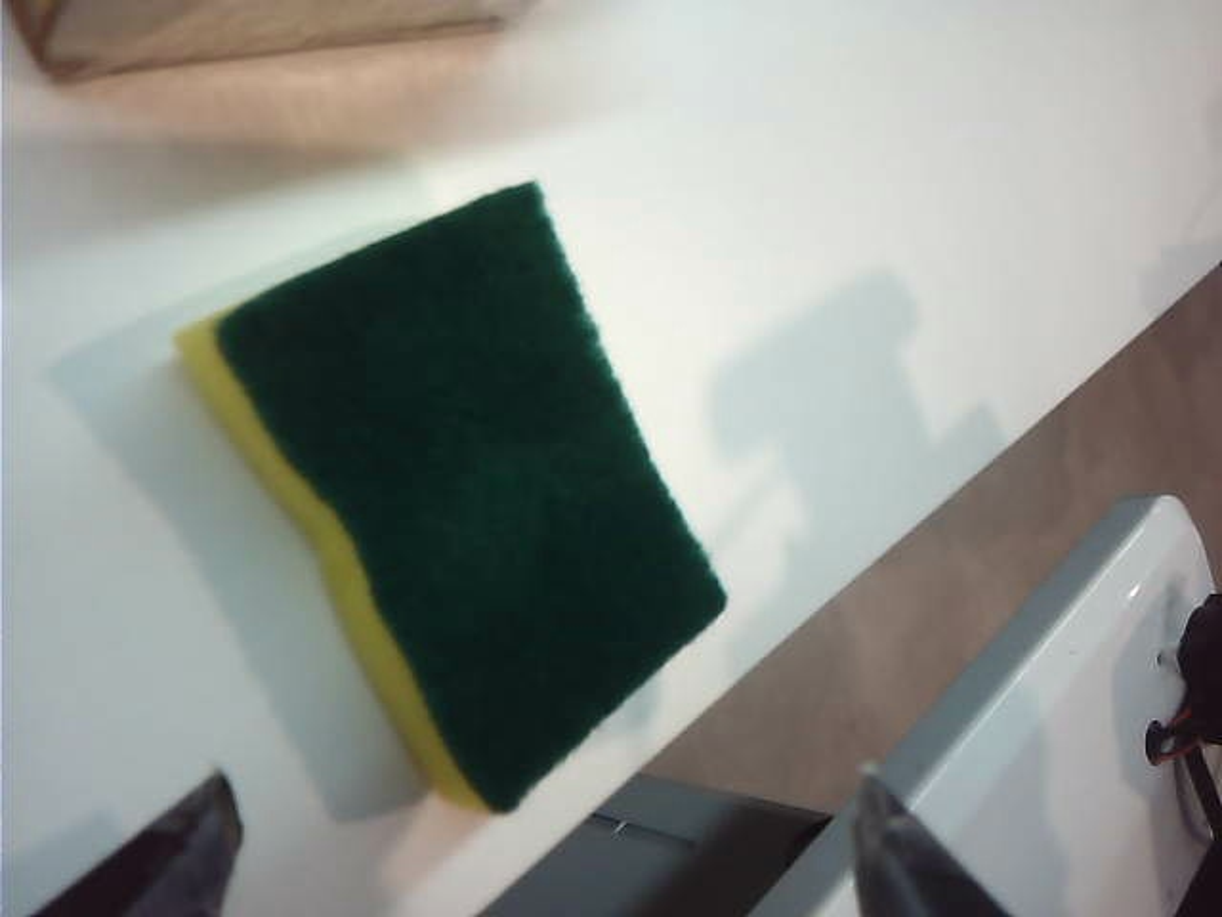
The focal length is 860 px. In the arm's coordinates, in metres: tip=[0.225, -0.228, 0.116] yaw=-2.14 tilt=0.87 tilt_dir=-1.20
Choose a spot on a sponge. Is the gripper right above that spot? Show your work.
Sponge: at (459, 478)
Where the gripper would land: (306, 711)
Error right in the image ≈ 0.016 m
Error up in the image ≈ 0.044 m
Image right, in the arm's axes = (cos(yaw), sin(yaw)) = (cos(-2.14), sin(-2.14)) = (-0.539, -0.842)
Image up, in the arm's axes = (-sin(yaw), cos(yaw)) = (0.842, -0.539)
Move = error right × image right + error up × image up = 0.016 × (-0.539, -0.842) + 0.044 × (0.842, -0.539) = (0.028, -0.037) m
New position = tip + move = (0.225, -0.228) + (0.028, -0.037) = (0.253, -0.265) m
Length of the move = √(0.028² + (-0.037)²) = 0.046 m
Lined up (within 0.02 m)? 0.046 ≥ 0.02, so no
